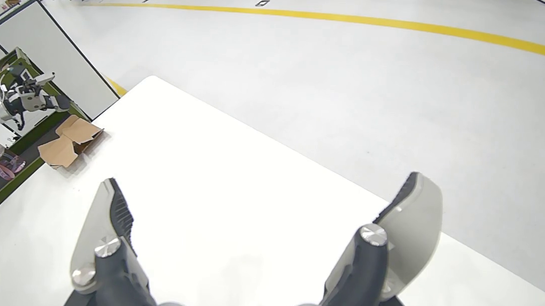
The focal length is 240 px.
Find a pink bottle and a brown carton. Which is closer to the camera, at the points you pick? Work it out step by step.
Pink bottle: at (3, 161), depth ≈ 90.4 cm
Brown carton: at (76, 133), depth ≈ 59.6 cm
Comparison: 59.6 < 90.4
Closer: brown carton
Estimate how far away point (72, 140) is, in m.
0.587
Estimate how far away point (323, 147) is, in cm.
114.9
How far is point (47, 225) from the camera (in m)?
0.487
